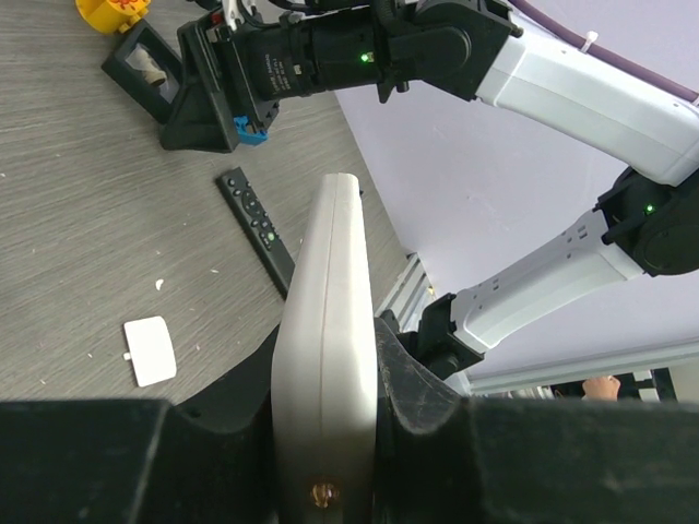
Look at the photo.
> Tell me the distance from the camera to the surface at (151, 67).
42.5 cm
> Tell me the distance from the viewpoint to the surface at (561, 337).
85.2 cm
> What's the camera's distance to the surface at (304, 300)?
8.9 cm
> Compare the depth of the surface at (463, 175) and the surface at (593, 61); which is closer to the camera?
the surface at (593, 61)
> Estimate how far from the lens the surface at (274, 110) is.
42.7 cm
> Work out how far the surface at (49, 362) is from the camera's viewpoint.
29.3 cm
